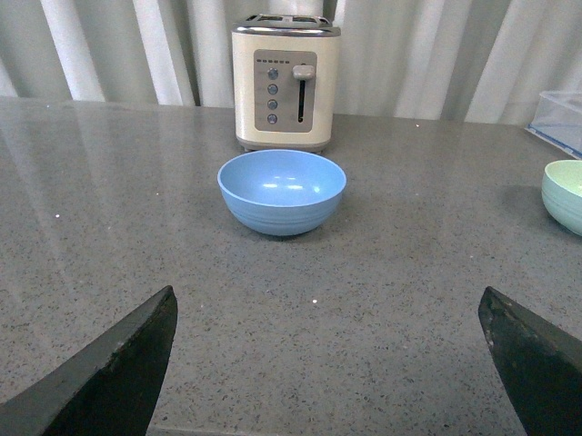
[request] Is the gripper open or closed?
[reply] The gripper is open.
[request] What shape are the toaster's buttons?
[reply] The toaster's buttons are round.
[request] Looking at the image, how far left or right of the fingertips is the blue bowl near column 283, row 191?
[reply] 1.7cm left
[request] fingertips to the blue bowl near column 283, row 191, forward component along the gripper's pointing direction only?
[reply] 33.2cm
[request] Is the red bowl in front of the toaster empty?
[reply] The bowl in front of the toaster is blue, not red, and it looks empty.
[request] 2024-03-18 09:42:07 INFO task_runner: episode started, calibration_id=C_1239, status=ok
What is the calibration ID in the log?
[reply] The calibration ID in the log is C_1239.
